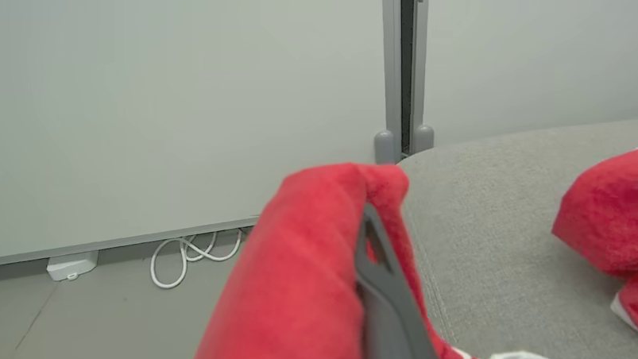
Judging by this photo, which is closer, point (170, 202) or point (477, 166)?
point (477, 166)

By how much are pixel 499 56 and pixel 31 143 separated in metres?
0.851

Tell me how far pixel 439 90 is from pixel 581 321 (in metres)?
0.553

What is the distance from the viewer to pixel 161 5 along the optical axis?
24.08 inches

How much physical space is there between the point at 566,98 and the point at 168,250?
2.998 ft

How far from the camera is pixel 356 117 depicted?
2.420 feet

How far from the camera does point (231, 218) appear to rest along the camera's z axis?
84.2cm

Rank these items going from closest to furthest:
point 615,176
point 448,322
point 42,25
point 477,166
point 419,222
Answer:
point 615,176 → point 448,322 → point 419,222 → point 477,166 → point 42,25

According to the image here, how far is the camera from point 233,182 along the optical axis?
79.3 centimetres

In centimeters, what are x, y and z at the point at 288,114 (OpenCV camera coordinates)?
(-5.6, -11.9, 72.4)

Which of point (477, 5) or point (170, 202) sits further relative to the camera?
point (170, 202)

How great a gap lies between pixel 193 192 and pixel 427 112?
1.603ft

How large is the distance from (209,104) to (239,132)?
0.234 feet

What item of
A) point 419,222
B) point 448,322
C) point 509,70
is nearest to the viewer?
point 448,322

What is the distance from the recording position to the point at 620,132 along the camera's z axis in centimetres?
42.9

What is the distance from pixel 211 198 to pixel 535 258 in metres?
0.650

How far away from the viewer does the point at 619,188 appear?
0.701ft

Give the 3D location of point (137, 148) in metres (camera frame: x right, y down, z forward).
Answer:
(-0.334, -0.056, 0.737)

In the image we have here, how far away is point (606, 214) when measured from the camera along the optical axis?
0.217 metres

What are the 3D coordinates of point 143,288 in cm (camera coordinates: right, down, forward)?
(-36.6, 22.8, 82.3)

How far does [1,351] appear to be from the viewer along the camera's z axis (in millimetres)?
731

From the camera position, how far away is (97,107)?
2.265ft

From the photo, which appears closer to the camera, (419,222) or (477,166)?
(419,222)
